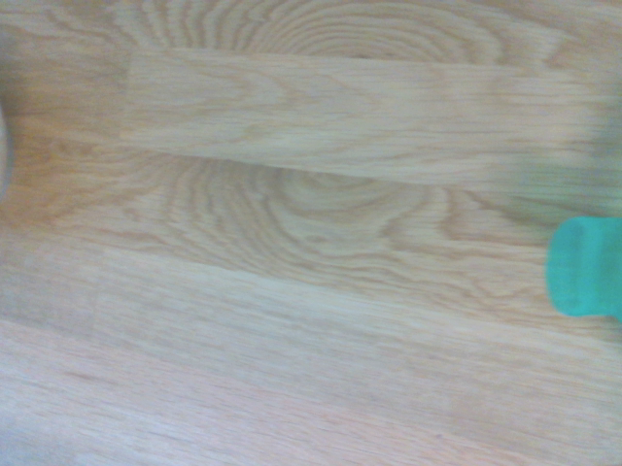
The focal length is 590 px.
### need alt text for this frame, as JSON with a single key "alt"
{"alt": "Blurry close-up of a wood-grain surface with a teal object partly in view at the right edge"}

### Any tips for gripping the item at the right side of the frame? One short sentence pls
Move the camera right to see all of it first, then close gently around its rounded end.

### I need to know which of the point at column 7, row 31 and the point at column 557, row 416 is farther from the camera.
the point at column 7, row 31

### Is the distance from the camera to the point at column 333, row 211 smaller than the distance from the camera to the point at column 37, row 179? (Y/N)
Y

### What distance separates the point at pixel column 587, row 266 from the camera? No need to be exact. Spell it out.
eight inches

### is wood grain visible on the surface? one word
Yes

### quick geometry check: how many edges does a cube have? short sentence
A cube has 12 edges.

